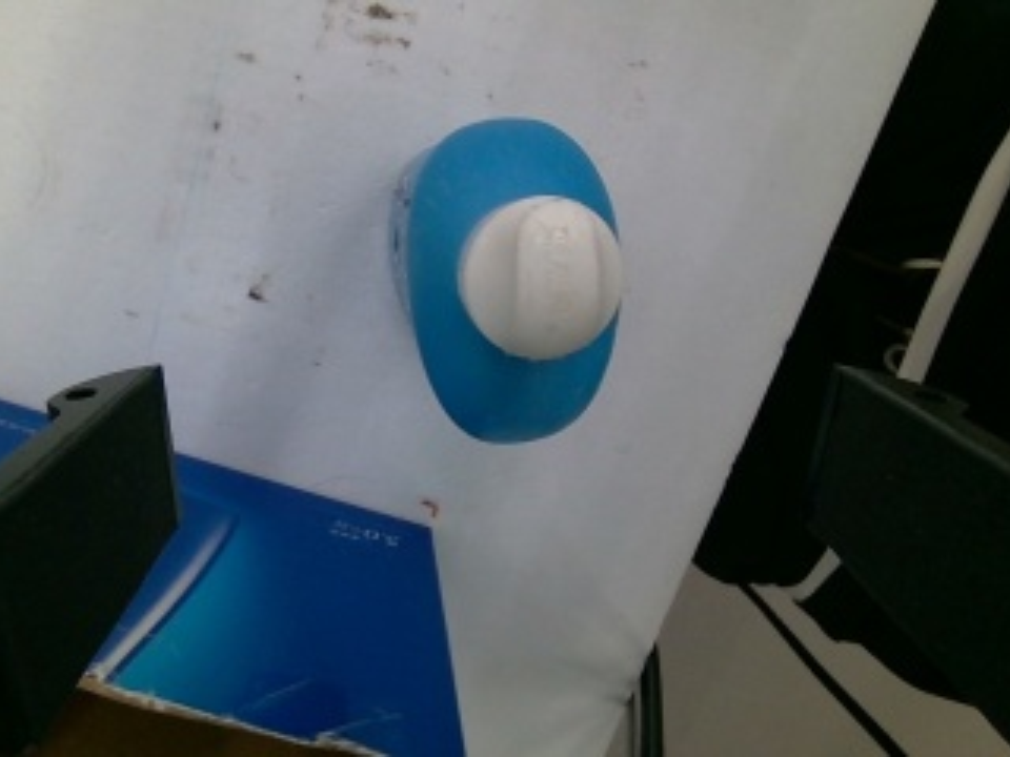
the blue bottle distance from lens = 0.13 m
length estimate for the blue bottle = 0.08 m
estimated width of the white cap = 0.03 m
